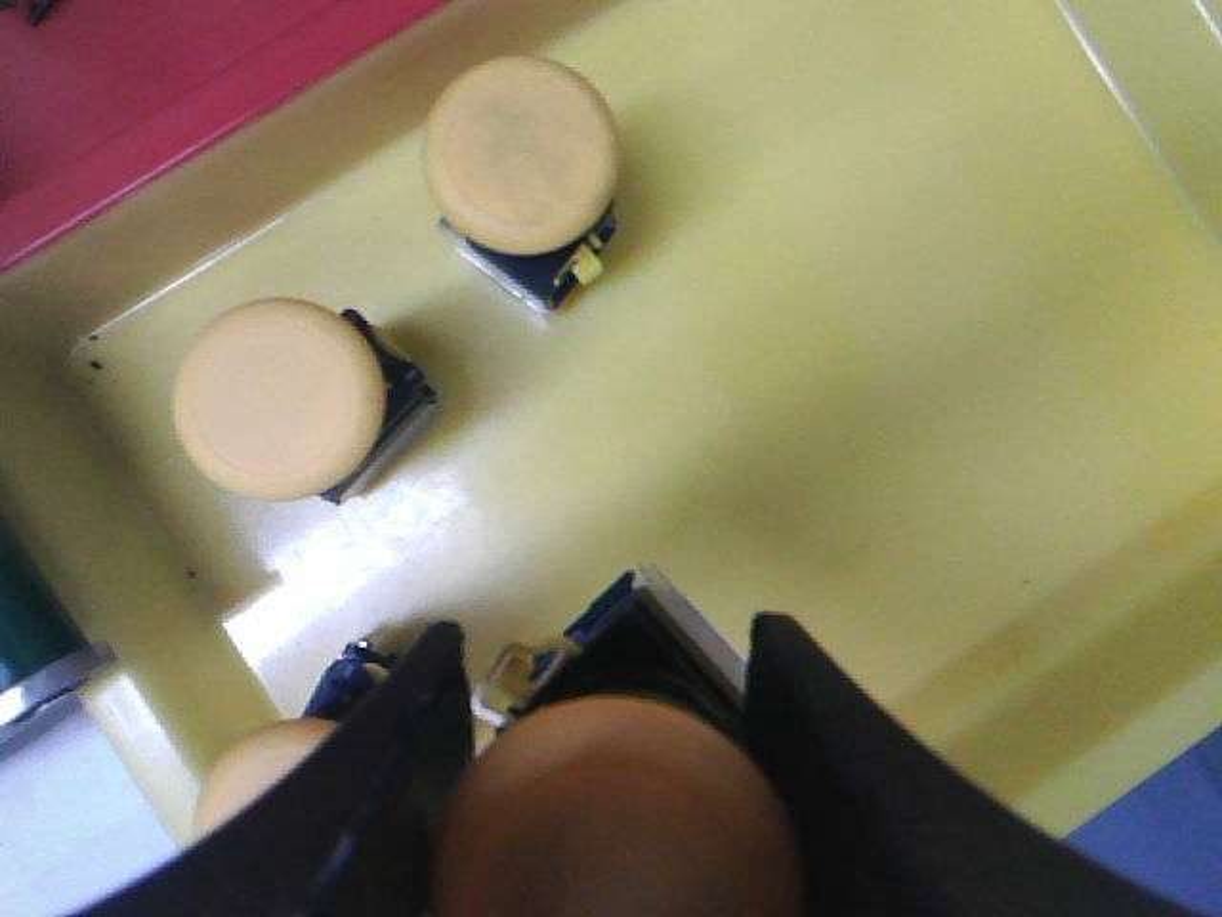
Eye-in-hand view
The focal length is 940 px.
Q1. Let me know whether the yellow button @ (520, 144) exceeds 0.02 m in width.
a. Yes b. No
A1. a

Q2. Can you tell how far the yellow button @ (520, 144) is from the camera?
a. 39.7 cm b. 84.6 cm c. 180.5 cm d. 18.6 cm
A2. d

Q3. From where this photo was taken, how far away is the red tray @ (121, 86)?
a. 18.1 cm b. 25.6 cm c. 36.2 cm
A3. b

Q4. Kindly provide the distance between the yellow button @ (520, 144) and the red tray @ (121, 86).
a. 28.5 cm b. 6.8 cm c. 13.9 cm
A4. c

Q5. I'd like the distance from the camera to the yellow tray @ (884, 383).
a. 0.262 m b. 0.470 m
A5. a

